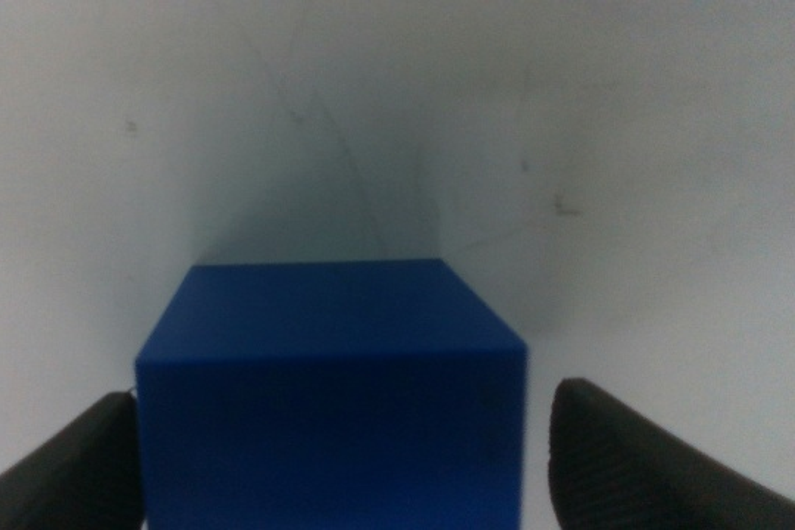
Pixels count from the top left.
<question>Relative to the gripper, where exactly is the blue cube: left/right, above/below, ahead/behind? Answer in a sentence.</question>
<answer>The blue cube is 3 millimetres to the left, 22 millimetres up and 15 millimetres back.</answer>
